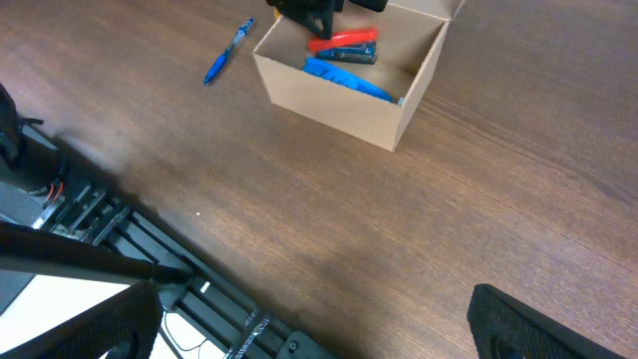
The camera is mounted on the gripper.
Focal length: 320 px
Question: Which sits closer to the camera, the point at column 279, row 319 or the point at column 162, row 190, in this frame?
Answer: the point at column 279, row 319

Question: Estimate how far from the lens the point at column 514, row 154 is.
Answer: 40.5 cm

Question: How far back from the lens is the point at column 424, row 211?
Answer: 39.0 cm

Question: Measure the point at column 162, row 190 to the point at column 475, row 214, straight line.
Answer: 40.5 cm

